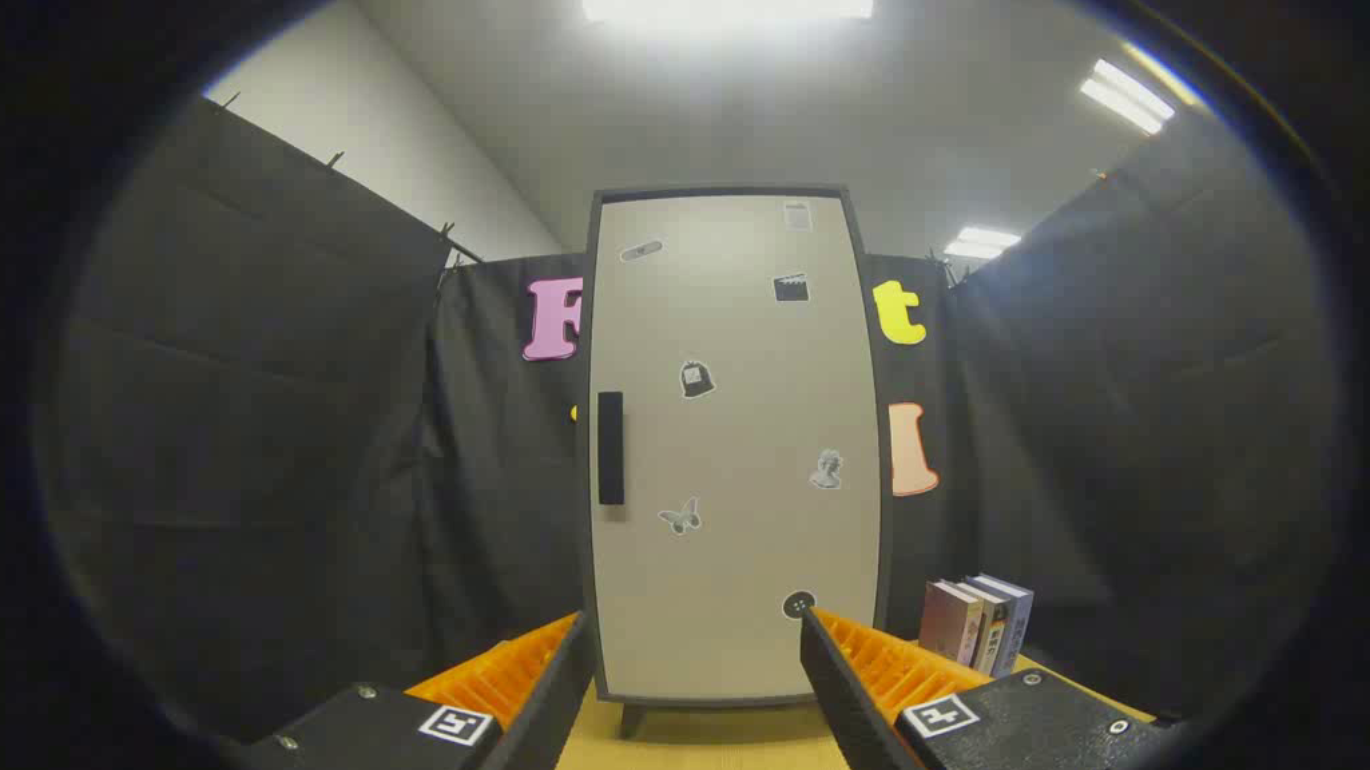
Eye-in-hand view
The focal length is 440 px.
Prompt: Test: the cabinet width greater than 20 cm?
Response: Yes.

Prompt: What distance is the cabinet from the camera at? Measure in cm. Number only.
Response: 48.5

